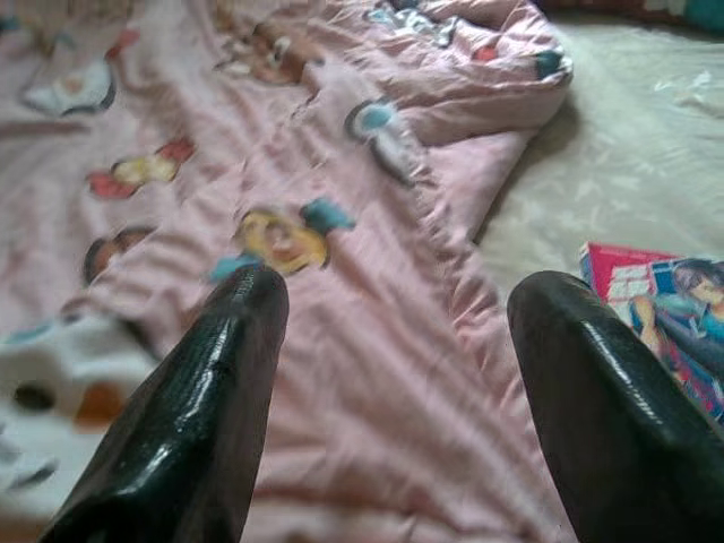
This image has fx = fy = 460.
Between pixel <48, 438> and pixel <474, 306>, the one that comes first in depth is pixel <48, 438>.
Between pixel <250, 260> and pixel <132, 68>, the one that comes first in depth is pixel <250, 260>.
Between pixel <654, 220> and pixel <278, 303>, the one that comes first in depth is pixel <278, 303>.
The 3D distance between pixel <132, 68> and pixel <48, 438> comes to 49.3 cm.
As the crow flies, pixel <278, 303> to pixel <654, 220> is 43.1 cm.
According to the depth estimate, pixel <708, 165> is 48.2 cm from the camera.
